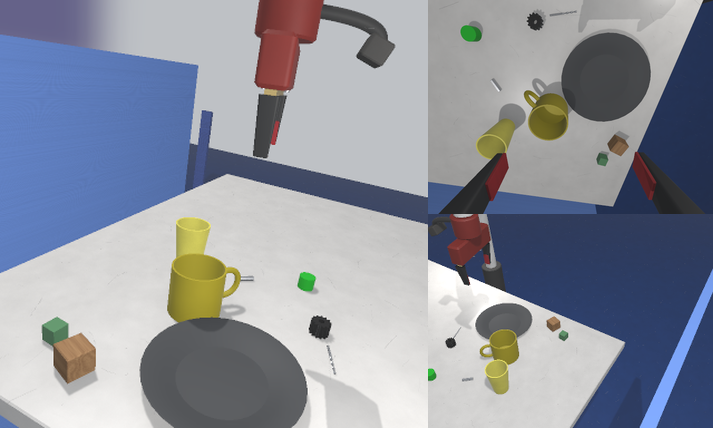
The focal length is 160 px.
Query: Work out how far the cylinder at (470, 33) is from the camera's viewpoint.
[a] 15 centimetres
[b] 33 centimetres
Result: [b]
Query: Work out how far the cube at (617, 145) is from the camera's viewpoint.
[a] 81 centimetres
[b] 43 centimetres
[c] 153 centimetres
Result: [b]
Query: Work out how far the surface at (687, 135) is from the camera's viewpoint.
[a] 61 centimetres
[b] 128 centimetres
Result: [b]
Query: Work out how far the mug at (547, 116) is from the camera's viewpoint.
[a] 85 centimetres
[b] 43 centimetres
Result: [b]
Query: Work out how far the gear at (532, 20) is from the camera's viewpoint.
[a] 17 centimetres
[b] 33 centimetres
Result: [b]
Query: Work out how far the plate at (605, 77) is from the camera's viewpoint.
[a] 39 centimetres
[b] 6 centimetres
[c] 11 centimetres
[d] 20 centimetres
Result: [a]
